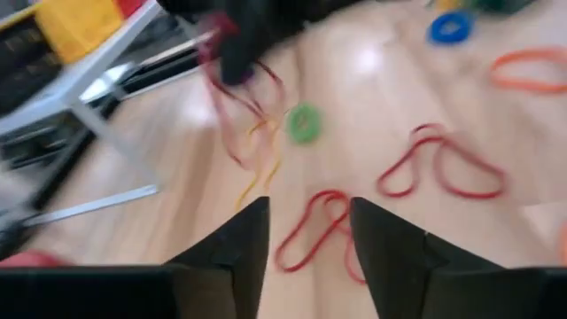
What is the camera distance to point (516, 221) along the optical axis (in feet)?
0.570

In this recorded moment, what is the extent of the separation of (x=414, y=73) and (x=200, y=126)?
0.912 feet

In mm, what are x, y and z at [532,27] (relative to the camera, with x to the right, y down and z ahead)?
(251, -136, 289)

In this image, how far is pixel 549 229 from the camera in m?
0.165

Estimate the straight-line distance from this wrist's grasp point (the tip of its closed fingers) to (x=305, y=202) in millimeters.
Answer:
135

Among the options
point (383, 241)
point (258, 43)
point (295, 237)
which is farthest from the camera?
point (295, 237)

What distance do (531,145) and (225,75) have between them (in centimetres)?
21.7

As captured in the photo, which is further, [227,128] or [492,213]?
[227,128]

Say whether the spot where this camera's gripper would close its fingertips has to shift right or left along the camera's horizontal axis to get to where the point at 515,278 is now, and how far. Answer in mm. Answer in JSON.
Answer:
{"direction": "right", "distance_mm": 21}

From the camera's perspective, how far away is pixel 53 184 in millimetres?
426

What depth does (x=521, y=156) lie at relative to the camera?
0.201m

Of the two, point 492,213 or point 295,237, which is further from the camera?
point 295,237

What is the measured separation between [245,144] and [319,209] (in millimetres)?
136

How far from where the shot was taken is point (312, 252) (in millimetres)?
210

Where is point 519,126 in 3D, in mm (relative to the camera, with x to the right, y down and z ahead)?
(180, -27, 218)

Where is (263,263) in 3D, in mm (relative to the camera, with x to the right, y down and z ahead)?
(-7, 33, 93)

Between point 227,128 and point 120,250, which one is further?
point 227,128

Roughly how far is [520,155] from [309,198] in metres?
0.157

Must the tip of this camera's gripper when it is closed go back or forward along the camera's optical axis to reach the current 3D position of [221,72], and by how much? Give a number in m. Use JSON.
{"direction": "forward", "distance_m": 0.037}

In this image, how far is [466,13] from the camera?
33.6cm

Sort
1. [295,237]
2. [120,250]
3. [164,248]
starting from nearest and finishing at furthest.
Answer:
1. [295,237]
2. [164,248]
3. [120,250]

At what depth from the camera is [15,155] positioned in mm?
2567

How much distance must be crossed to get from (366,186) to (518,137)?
0.383ft

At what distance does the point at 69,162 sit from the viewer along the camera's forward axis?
0.460m

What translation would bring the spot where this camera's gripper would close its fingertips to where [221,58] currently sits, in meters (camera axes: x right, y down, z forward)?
(-0.044, -0.072, 0.038)

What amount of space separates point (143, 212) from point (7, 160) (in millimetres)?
3318

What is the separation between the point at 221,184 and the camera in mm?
300
